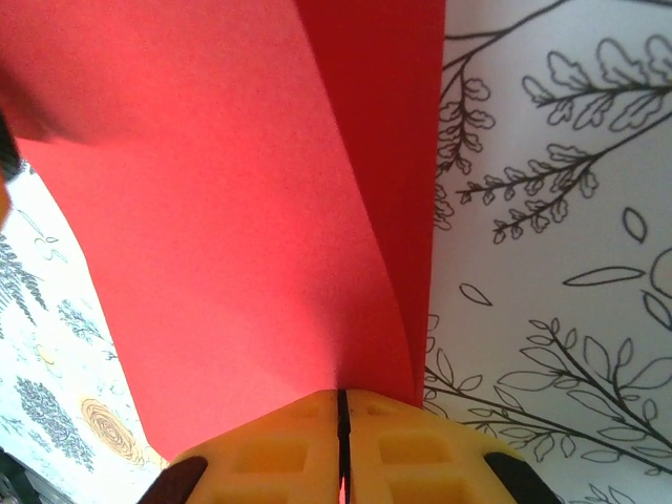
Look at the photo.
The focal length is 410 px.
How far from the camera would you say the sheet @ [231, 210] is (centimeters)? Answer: 8.0 centimeters
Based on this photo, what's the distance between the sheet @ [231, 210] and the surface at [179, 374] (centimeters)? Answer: 6.4 centimeters
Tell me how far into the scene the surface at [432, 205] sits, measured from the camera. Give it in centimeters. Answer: 6.3 centimeters
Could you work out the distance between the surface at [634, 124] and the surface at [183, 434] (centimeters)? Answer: 14.8 centimeters
